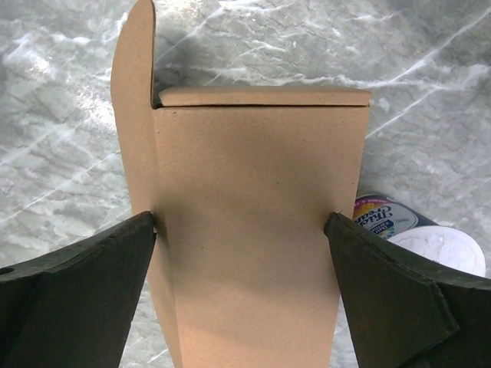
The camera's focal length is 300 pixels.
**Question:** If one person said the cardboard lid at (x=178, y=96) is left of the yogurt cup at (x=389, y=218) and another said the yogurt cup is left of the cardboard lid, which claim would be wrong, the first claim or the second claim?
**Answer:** The second claim

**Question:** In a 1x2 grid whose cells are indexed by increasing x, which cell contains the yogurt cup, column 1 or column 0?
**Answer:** Column 1

